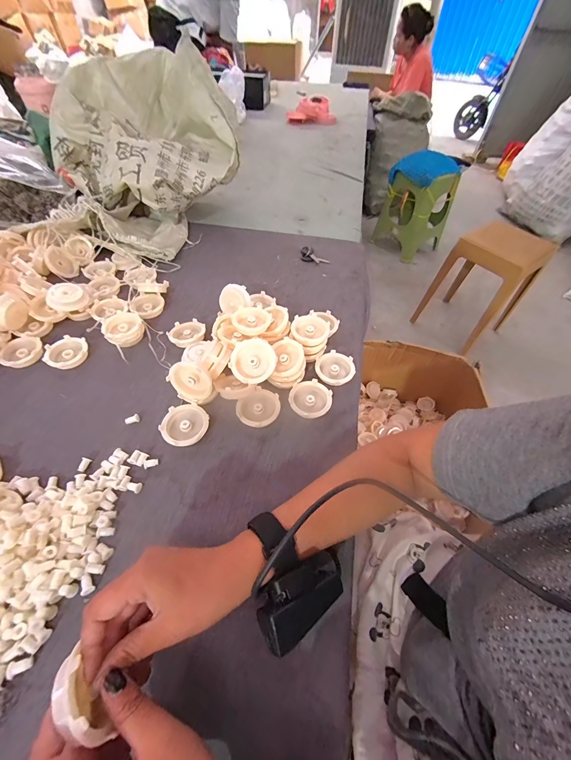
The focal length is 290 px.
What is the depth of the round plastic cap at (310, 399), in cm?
40.8
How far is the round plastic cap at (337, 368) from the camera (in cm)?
44.5
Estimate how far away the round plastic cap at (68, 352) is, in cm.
45.0
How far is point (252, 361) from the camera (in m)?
0.38
